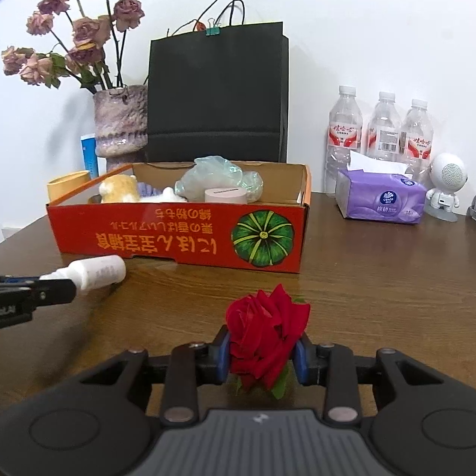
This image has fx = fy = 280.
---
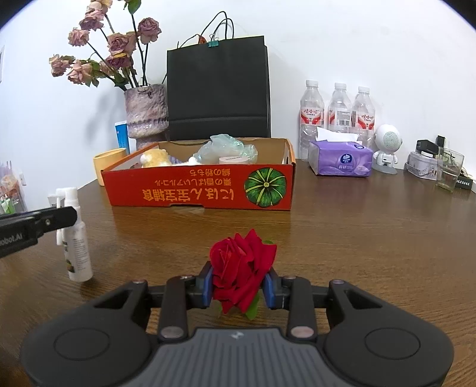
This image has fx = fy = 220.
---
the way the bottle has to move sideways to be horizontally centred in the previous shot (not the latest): left.
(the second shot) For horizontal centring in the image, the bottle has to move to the left.
